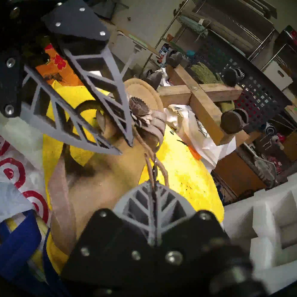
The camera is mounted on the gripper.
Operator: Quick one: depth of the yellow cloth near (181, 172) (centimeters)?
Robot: 25.9 centimeters
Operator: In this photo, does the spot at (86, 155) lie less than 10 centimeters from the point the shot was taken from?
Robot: No
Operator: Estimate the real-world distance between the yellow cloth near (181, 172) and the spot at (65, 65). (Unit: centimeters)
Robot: 34.7 centimeters
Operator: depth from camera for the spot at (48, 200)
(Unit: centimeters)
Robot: 14.9 centimeters
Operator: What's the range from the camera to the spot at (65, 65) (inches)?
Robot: 12.0 inches
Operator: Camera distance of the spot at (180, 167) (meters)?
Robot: 0.268 meters
